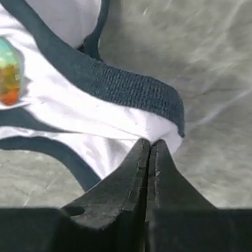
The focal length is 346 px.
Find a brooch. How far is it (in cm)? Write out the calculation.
Pixel: (5, 70)
Edge pixels: (1, 38), (9, 105)
Apparent size = sqrt((9 - 1)^2 + (105 - 38)^2) = 67 px
True size ≈ 4.8 cm
Distance from the camera = focal length * true size / apparent size = 346 * 4.8 / 67 = 24.8 cm
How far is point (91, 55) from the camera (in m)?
0.274
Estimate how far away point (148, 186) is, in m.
0.096
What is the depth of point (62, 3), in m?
0.268
